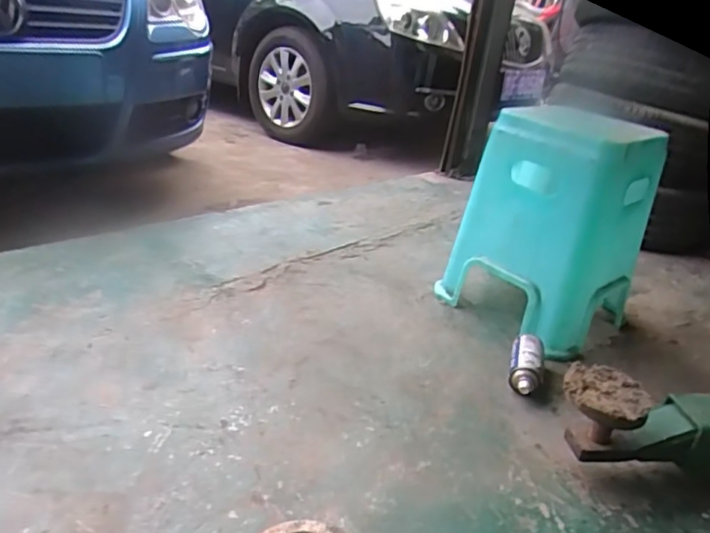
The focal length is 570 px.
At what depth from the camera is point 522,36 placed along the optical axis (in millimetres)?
2535

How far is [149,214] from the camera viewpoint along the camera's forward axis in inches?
83.01

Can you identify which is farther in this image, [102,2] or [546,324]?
[102,2]

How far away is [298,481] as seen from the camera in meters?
0.82

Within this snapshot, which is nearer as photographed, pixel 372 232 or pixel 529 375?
pixel 529 375

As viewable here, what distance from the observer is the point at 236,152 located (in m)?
2.40

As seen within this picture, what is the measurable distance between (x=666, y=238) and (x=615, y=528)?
3.224 ft

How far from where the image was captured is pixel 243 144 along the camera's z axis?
2.54 meters

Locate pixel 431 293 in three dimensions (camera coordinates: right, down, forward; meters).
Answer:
(0.183, 0.065, 1.367)

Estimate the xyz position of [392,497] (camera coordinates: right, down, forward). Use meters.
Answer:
(0.054, 0.333, 0.823)

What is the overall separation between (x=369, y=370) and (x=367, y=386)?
0.06 meters

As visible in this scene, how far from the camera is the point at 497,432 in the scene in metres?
0.98

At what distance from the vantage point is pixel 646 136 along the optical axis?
109.3cm

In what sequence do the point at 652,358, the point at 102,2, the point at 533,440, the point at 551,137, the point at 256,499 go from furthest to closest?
the point at 102,2, the point at 652,358, the point at 551,137, the point at 533,440, the point at 256,499

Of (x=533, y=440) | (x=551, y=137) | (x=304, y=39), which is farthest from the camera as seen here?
(x=304, y=39)

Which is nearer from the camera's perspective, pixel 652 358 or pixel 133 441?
pixel 133 441

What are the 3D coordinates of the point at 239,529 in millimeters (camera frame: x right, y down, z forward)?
(-151, 345, 749)

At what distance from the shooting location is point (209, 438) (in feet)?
2.89

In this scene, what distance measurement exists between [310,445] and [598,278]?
0.67 m

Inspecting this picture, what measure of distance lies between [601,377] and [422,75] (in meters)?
1.64

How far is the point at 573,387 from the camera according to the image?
849 millimetres

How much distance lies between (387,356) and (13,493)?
2.128ft

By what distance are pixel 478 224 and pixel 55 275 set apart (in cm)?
92.8
